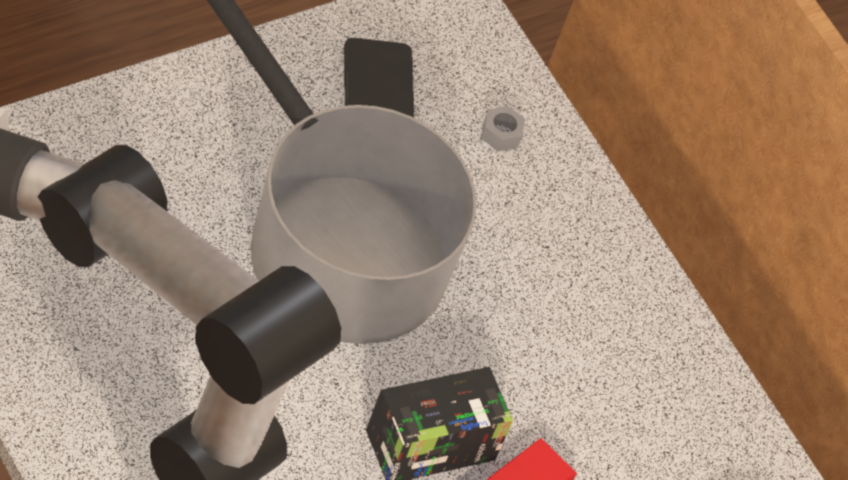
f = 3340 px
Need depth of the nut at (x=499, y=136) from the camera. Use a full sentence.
From the viewpoint of this photo, the nut at (x=499, y=136) is 10.9 feet away.

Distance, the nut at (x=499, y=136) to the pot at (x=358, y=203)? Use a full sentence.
The nut at (x=499, y=136) and the pot at (x=358, y=203) sit about 0.5 feet from each other.

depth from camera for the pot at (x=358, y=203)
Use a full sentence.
The camera is separated from the pot at (x=358, y=203) by 10.7 feet.

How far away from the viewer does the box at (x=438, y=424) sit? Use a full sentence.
Along the camera's viewing axis, the box at (x=438, y=424) is 10.0 feet out.

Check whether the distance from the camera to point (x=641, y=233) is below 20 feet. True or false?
True.

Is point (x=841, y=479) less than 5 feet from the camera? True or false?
False.

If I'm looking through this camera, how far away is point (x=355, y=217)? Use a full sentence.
The camera is separated from point (x=355, y=217) by 10.7 feet.

